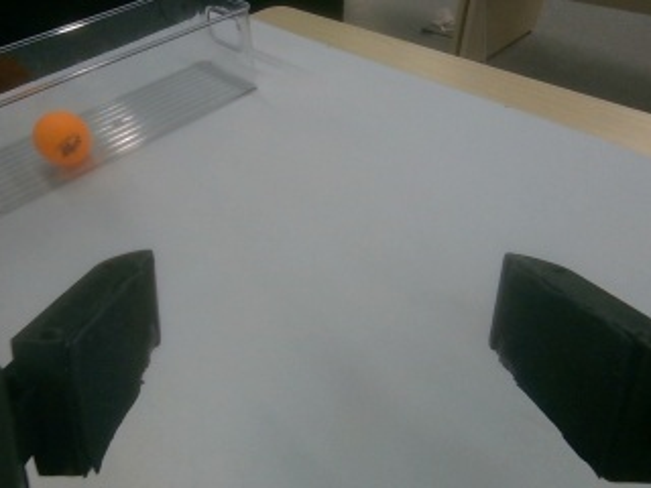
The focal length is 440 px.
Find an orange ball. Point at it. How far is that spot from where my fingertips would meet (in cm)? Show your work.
Where the fingertips would meet: at (319, 269), depth ≈ 11.2 cm
Orange ball: at (62, 131), depth ≈ 31.7 cm
Ahead = object depth − fingertip depth = 31.7 − 11.2 = 20.5 cm
Right of the fingertips ≈ -16.9 cm
Down from the fingertips ≈ -8.8 cm
Distance = √(ahead² + right² + down²) = √(20.5² + (-16.9)² + (-8.8)²) = 28.0 cm
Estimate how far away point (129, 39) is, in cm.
40.3
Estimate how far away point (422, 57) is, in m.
0.476
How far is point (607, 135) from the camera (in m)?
0.354
